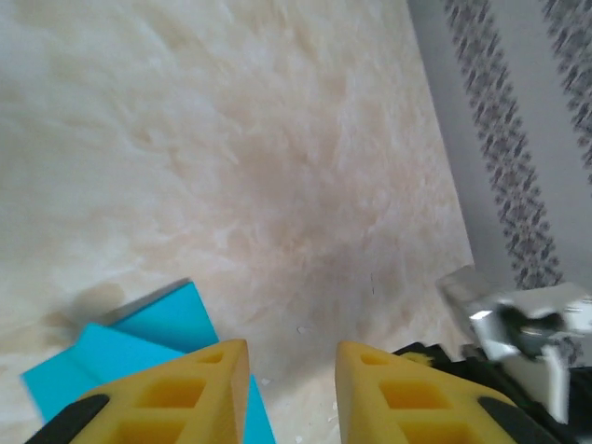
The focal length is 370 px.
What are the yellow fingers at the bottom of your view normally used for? Gripping and picking things up.
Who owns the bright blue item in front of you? Can't tell from the photo.
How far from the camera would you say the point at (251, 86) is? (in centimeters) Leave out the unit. 30.9
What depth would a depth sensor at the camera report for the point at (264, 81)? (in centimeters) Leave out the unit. 32.2
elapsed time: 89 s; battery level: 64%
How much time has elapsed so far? So far, 89 seconds have elapsed.
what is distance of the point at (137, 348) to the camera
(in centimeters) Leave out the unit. 17.9
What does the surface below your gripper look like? Mottled cream and beige, like marble.
